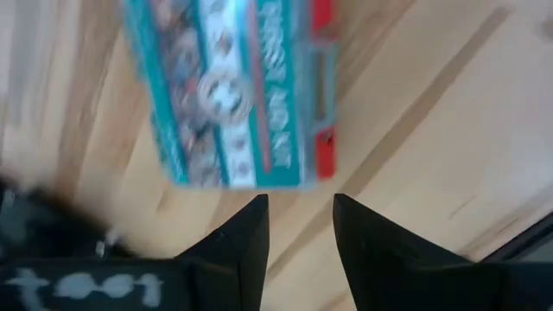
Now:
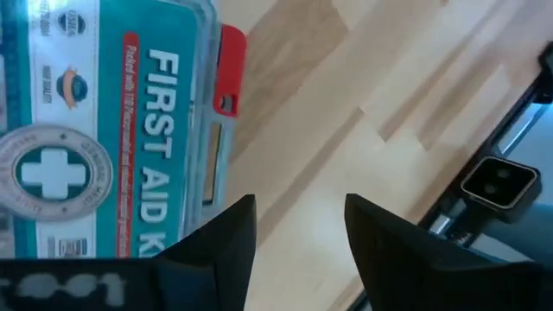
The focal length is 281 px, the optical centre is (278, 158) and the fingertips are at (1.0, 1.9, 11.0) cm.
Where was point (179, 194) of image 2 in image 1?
[294, 107]
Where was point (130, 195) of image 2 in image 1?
[264, 108]
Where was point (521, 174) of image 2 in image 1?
out of view
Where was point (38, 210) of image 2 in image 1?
[220, 117]
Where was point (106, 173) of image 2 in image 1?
[249, 94]
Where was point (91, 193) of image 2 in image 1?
[243, 107]
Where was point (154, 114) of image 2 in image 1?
[270, 50]
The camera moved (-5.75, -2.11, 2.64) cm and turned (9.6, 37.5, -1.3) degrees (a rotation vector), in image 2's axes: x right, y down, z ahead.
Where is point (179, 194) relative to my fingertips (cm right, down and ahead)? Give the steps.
Same point in image 1: (294, 107)
Lens distortion: small
Corrected for the turn = (294, 107) rotated by (-9.6, -37.5, 1.3) degrees = (89, 149)
Disparity in x = 89 − 179 = -90 px
Pixels from centre = 89 − 278 = -189 px
Depth = (focal length × move right − pixels from centre × move ahead) / disparity = (281 × (-5.75) − (-189) × 2.64) / (-90) = (-1615.75 − (-498.96)) / (-90) = -1116.79 / (-90) = 12.4 cm
Right of the camera = (x − centre x) × depth / focal length = (179 − 278) × 12.4 / 281 = -4.4 cm
Down from the camera = (y − centre y) × depth / focal length = (194 − 158) × 12.4 / 281 = 1.6 cm
Offset = (right, down, depth) − fingertips = (-4.4, 1.6, 12.4) − (1.0, 1.9, 11.0) = (-5.4, -0.3, 1.4) cm
Between the fingers? no
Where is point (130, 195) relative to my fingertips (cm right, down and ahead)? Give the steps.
Same point in image 1: (264, 108)
Lens distortion: small
Corrected for the turn = (264, 108) rotated by (-9.6, -37.5, 1.3) degrees = (43, 147)
Disparity in x = 43 − 130 = -87 px
Pixels from centre = 43 − 278 = -235 px
Depth = (focal length × move right − pixels from centre × move ahead) / disparity = (281 × (-5.75) − (-235) × 2.64) / (-87) = (-1615.75 − (-620.4)) / (-87) = -995.35 / (-87) = 11.4 cm
Right of the camera = (x − centre x) × depth / focal length = (130 − 278) × 11.4 / 281 = -6.0 cm
Down from the camera = (y − centre y) × depth / focal length = (195 − 158) × 11.4 / 281 = 1.5 cm
Offset = (right, down, depth) − fingertips = (-6.0, 1.5, 11.4) − (1.0, 1.9, 11.0) = (-7.0, -0.4, 0.4) cm
Between the fingers? no
